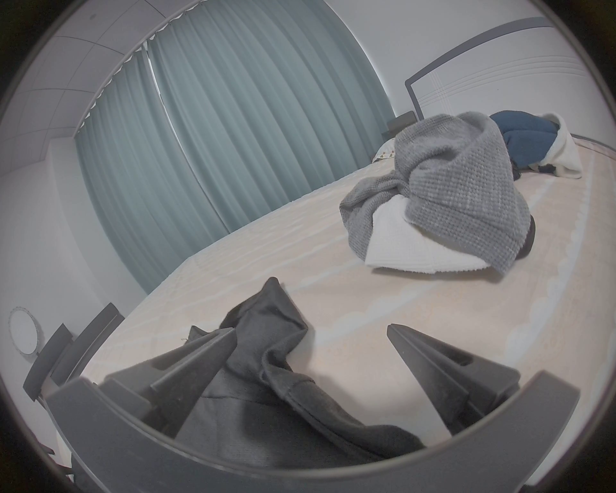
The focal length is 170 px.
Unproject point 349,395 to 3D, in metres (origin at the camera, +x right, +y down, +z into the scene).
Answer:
(0.023, 0.084, 0.073)

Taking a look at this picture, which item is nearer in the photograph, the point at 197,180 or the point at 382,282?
the point at 382,282

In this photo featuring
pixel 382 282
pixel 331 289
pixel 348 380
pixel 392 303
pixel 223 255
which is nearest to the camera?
pixel 348 380

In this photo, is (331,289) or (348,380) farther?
(331,289)

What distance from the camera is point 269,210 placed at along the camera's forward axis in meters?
1.35

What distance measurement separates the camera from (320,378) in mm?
89

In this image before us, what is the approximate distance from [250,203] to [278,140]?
0.55 m

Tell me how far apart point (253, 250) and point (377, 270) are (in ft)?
1.07

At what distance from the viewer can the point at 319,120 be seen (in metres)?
1.08

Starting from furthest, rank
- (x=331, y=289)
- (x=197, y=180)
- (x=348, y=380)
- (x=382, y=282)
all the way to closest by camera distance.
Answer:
(x=197, y=180)
(x=331, y=289)
(x=382, y=282)
(x=348, y=380)

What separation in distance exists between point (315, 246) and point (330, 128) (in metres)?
1.26

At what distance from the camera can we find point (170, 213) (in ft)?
4.31

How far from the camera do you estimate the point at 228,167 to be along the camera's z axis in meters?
1.19

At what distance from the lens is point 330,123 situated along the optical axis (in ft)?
3.60

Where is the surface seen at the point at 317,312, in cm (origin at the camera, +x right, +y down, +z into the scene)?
(0.9, 5.9, 14.4)

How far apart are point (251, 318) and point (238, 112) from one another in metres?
1.47

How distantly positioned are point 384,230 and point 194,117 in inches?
65.52

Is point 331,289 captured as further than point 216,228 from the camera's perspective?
No

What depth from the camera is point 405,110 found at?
923mm

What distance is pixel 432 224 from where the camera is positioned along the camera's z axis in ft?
0.32

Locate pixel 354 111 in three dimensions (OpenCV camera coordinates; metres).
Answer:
(0.375, -1.078, 1.080)

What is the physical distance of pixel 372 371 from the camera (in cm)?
8.0

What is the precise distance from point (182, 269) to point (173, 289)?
0.39 m
